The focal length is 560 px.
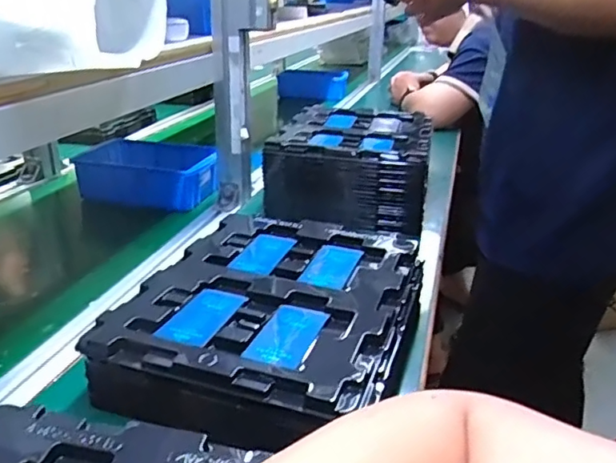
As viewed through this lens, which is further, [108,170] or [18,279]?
[18,279]

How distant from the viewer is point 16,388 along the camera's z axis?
0.464 metres

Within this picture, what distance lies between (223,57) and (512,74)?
0.376 m

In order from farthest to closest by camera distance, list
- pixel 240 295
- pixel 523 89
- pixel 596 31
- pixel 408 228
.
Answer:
1. pixel 408 228
2. pixel 523 89
3. pixel 596 31
4. pixel 240 295

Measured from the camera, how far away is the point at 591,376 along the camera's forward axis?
5.901ft

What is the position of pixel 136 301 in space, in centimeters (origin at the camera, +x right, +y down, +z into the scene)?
(-14.5, 5.9, 47.3)

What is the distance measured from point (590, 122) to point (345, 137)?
32.4 centimetres

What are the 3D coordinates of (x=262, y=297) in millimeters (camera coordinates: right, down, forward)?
(-41, 59, 499)

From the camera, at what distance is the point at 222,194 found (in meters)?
0.839

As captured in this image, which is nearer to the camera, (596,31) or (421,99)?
(596,31)

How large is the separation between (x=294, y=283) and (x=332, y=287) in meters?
0.037

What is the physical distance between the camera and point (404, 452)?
234 millimetres

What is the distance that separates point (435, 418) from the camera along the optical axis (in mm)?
256

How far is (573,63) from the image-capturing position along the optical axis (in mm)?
612

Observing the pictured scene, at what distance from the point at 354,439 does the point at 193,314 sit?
0.835 ft

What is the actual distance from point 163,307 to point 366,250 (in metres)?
0.219

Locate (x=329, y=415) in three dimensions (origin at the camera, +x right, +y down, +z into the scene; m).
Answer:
(0.014, 0.120, 0.364)

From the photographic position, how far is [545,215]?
779 millimetres

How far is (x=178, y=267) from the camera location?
1.751 feet

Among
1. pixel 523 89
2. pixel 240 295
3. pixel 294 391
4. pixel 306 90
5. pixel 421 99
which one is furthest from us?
pixel 306 90

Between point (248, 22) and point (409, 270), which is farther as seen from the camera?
point (248, 22)

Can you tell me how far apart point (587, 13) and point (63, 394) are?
62.0 cm

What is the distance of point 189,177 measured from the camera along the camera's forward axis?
0.795 m
